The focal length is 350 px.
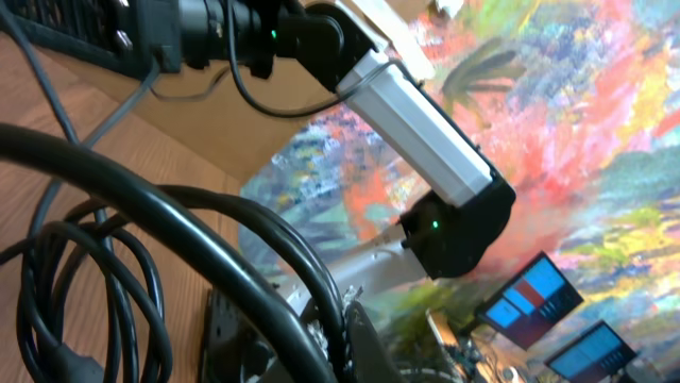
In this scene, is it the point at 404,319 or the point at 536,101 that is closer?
the point at 536,101

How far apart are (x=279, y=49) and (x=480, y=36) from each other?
0.753 metres

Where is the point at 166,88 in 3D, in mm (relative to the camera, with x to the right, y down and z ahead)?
(-394, -232, 774)

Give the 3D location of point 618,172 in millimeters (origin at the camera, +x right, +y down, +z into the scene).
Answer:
(1030, -71, 1267)

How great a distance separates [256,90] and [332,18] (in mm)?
574

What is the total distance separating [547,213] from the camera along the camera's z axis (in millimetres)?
1320

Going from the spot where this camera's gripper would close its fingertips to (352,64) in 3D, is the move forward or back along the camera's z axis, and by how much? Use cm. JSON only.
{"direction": "forward", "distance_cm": 21.1}

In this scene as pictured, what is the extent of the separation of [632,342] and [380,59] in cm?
288.7

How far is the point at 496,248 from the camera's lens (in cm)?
137.5

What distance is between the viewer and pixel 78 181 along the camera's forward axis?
5.9cm

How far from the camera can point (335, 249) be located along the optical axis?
1.200 metres

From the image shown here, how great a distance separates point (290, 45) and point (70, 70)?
0.681 m

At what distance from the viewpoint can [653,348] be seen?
7.809 ft

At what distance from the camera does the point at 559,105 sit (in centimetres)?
104.4

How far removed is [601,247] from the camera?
1.531 meters

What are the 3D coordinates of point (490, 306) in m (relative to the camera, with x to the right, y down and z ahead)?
(0.581, 0.447, 1.336)

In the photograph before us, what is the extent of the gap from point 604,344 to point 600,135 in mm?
1187

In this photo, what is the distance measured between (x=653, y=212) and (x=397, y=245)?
165.3 centimetres

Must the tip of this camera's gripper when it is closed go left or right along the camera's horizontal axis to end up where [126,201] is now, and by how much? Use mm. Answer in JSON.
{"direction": "left", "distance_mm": 36}

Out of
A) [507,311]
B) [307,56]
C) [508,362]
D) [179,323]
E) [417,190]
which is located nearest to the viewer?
[307,56]

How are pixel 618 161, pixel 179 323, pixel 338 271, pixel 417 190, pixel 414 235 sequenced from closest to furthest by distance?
pixel 414 235 → pixel 338 271 → pixel 179 323 → pixel 417 190 → pixel 618 161

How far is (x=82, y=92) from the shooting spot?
0.698 meters

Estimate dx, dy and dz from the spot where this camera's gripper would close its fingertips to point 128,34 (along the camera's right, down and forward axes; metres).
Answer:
(-0.124, -0.126, 0.105)

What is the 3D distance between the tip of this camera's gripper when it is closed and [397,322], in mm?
1563

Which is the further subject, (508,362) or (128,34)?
(508,362)

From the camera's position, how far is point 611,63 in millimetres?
989

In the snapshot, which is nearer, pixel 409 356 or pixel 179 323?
pixel 179 323
